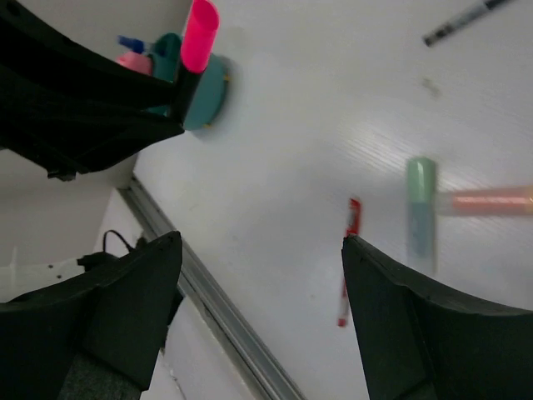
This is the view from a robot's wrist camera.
- Is the red pen less than 10 cm away from the gripper tips or not? Reply YES or NO.
- NO
- With respect to the TCP, which is closer, the black marker or the green highlighter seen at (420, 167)? Tell me briefly.
- Should be the green highlighter.
